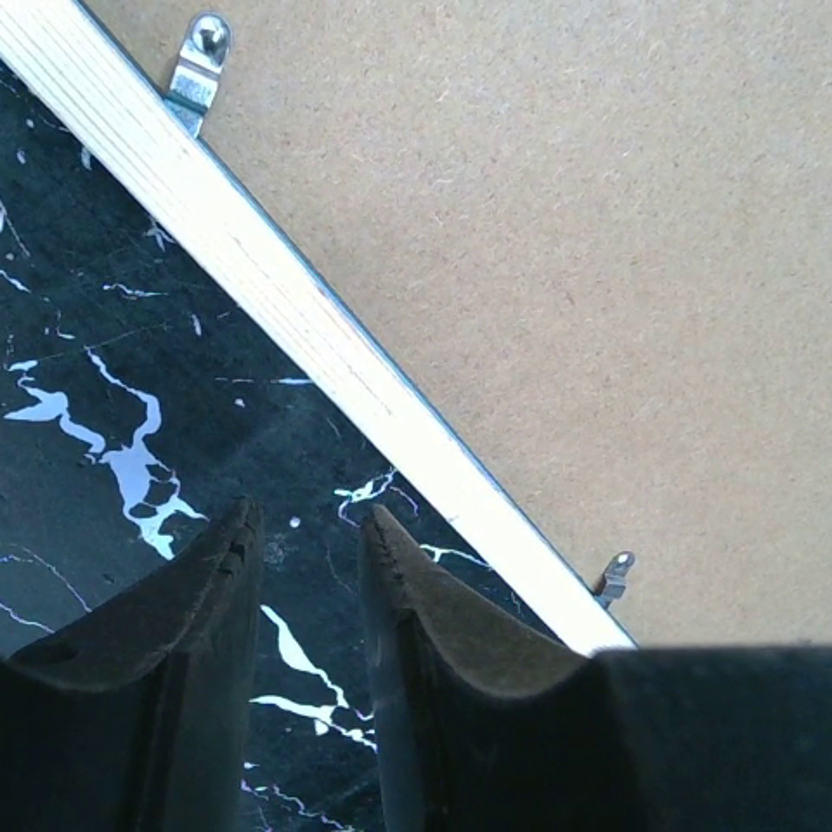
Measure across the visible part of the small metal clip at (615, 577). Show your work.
Physical span ≈ 1.8 cm
Edges: (602, 605), (629, 551)
Span in pixels = √((629 − 602)² + (605 − 551)²) = 60 px
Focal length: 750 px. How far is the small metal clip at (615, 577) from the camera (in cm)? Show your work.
Distance from the camera = focal length × physical span / span in pixels = 750 × 1.8 / 60 = 22.5 cm
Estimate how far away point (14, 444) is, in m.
0.168
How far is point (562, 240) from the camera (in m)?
0.163
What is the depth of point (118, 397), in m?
0.168
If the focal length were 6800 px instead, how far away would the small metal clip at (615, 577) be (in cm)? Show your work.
Distance from the camera = focal length × physical span / span in pixels = 6800 × 1.8 / 60 = 204.0 cm
